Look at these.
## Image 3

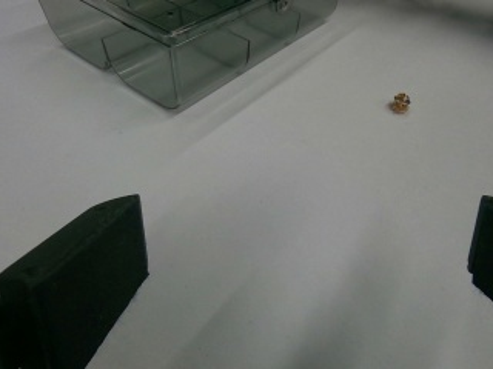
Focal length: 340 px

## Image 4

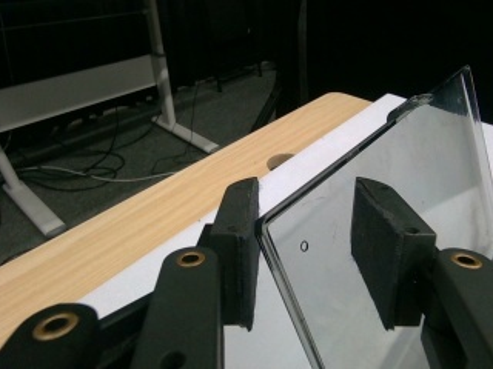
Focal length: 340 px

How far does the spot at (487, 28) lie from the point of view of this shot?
74.5 cm
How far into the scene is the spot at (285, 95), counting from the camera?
154.3 cm
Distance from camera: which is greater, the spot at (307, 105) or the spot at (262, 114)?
the spot at (262, 114)
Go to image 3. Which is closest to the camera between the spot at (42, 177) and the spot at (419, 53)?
the spot at (42, 177)
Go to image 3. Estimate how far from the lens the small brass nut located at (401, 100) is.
21.1 cm
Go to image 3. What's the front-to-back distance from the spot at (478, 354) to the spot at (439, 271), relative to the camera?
2.2 cm
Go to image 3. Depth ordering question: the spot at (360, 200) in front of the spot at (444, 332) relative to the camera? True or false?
false
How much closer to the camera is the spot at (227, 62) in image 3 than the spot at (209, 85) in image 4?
211.5 cm
